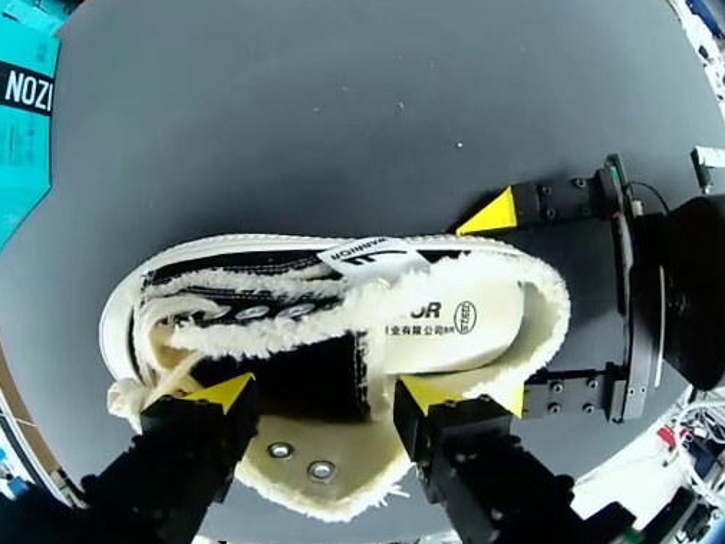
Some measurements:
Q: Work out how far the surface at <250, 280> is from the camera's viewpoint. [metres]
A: 0.115 m
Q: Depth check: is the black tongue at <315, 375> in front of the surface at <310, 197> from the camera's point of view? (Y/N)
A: Y
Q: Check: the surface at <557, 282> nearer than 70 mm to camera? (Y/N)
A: N
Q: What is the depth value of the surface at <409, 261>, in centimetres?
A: 11.5 cm
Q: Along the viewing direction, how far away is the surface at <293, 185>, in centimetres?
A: 16.2 cm
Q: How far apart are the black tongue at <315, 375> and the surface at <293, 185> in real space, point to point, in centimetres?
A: 10.3 cm
